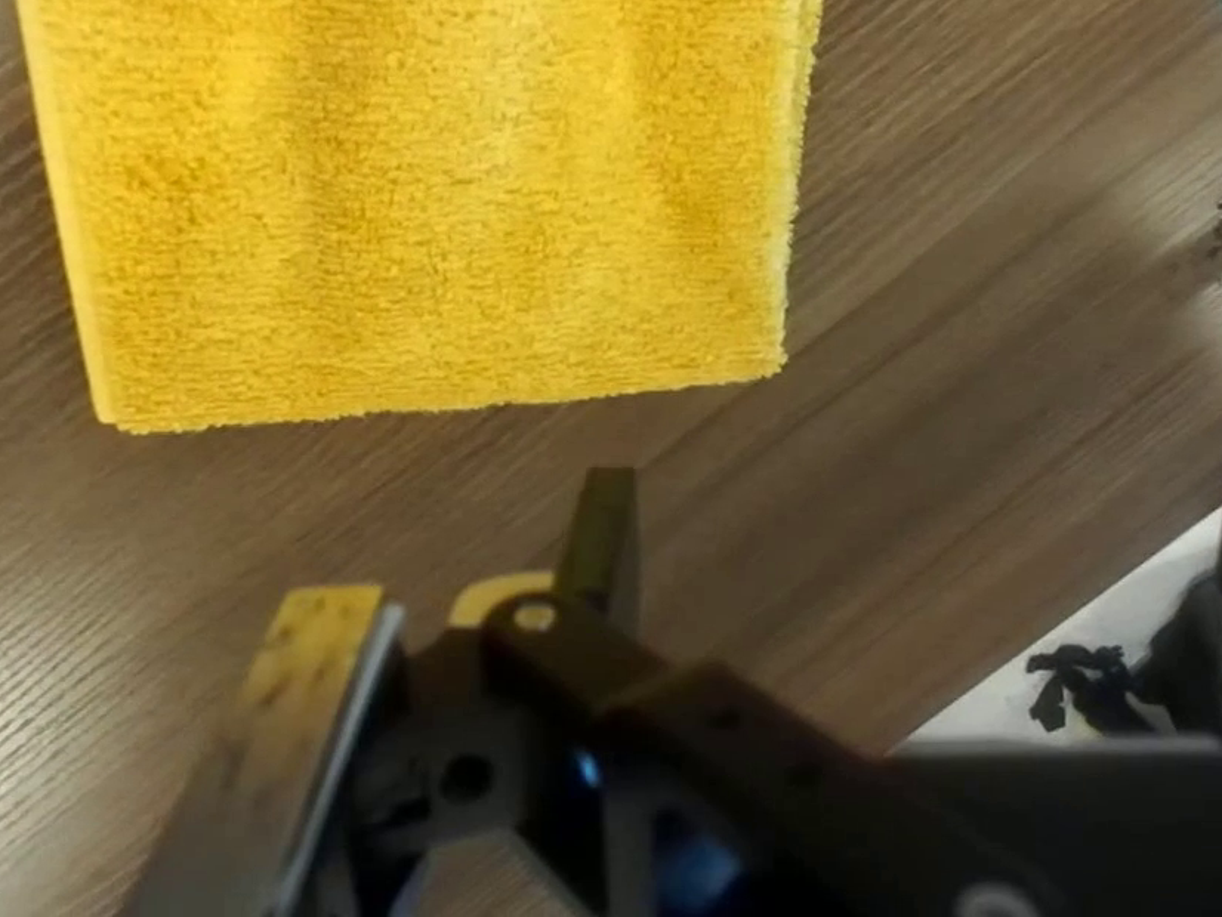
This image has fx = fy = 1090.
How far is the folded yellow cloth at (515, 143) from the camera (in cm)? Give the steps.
Real span ~ 18.6 cm
Edge pixels: (39, 143), (802, 143)
Span in pixels = 802 - 39 = 763 px
Distance from the camera = focal length * real span / span in pixels = 1090 * 18.6 / 763 = 26.6 cm
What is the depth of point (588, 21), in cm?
27.1
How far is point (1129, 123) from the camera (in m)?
0.329
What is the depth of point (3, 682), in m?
0.312
